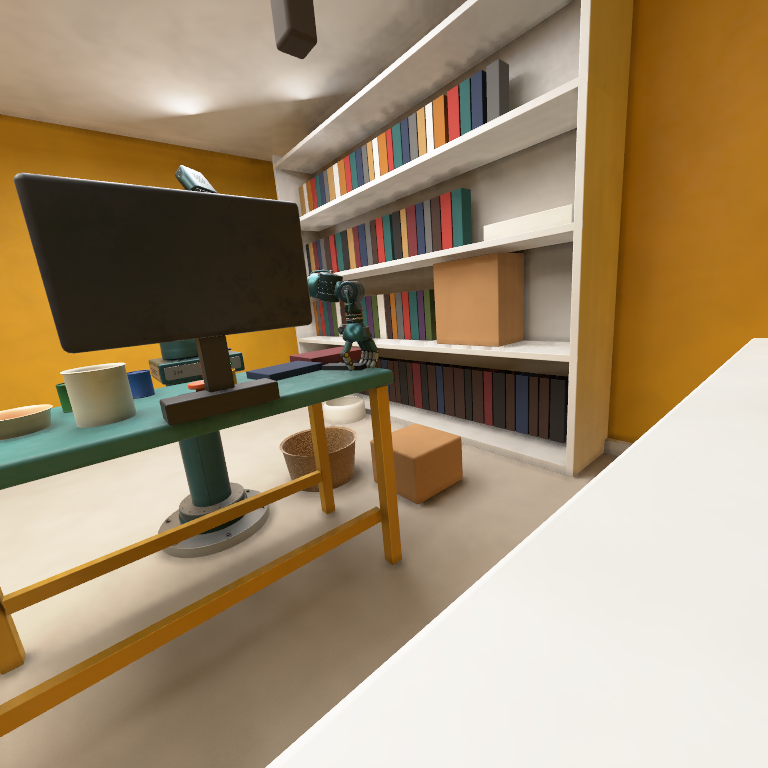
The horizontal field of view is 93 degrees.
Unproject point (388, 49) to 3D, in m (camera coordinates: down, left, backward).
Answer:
(-2.381, -0.032, -2.568)

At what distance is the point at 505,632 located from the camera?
0.109 m

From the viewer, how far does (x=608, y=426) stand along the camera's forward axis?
2123 millimetres

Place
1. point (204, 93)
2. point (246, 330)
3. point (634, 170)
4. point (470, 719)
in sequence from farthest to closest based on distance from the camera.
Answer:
point (204, 93)
point (634, 170)
point (246, 330)
point (470, 719)

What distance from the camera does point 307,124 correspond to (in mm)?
3527

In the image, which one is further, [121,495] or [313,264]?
[313,264]

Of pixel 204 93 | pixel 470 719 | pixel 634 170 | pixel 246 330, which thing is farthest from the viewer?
pixel 204 93

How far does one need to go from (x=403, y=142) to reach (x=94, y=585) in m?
3.017

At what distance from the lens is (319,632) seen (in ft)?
3.623

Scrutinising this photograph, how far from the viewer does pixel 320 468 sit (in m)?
1.667

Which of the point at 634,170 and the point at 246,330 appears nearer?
the point at 246,330

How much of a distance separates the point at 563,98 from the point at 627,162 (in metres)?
0.501

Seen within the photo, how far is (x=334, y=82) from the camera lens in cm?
289.7

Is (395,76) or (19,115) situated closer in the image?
(395,76)

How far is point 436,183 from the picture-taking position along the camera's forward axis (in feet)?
8.604

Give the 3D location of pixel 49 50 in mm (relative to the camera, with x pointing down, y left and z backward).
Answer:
(-2134, 2140, -2309)

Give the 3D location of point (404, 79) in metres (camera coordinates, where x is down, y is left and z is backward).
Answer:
(-1.951, -0.131, -2.312)

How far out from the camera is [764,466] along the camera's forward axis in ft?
0.617

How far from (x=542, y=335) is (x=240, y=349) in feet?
11.340

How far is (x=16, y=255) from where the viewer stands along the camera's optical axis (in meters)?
3.091

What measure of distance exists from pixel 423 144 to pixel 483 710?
289.6 cm

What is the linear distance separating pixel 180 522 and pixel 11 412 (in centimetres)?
90.3

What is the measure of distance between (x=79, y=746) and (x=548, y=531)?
1.331 m
